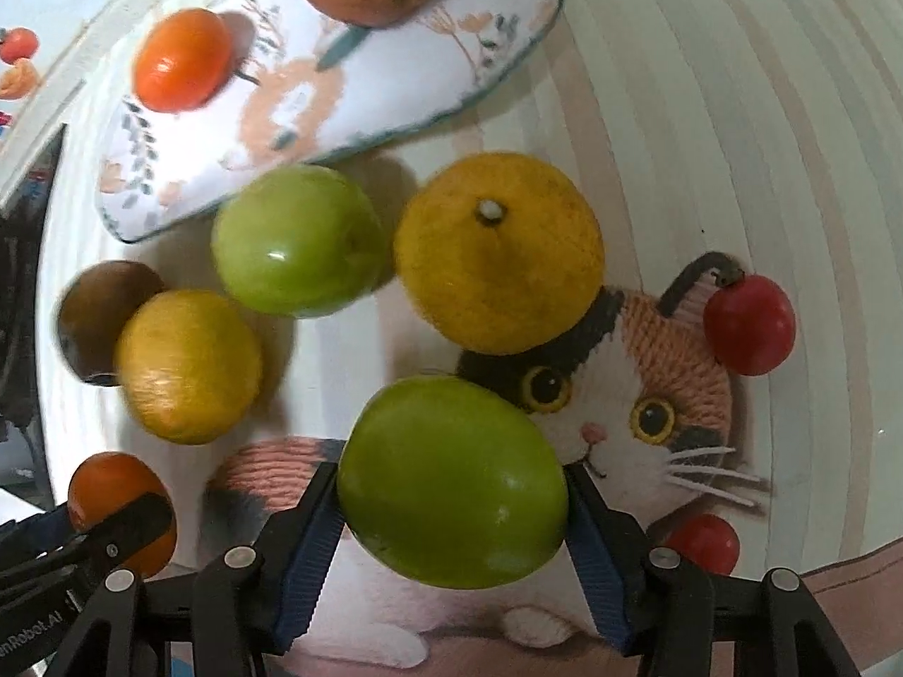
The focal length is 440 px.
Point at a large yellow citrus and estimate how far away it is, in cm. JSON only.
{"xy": [498, 251], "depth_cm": 9.4}
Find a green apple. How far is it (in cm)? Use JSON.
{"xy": [451, 481], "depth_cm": 9.0}
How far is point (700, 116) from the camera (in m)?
0.129
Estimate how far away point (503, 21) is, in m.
0.138
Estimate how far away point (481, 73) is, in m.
0.137
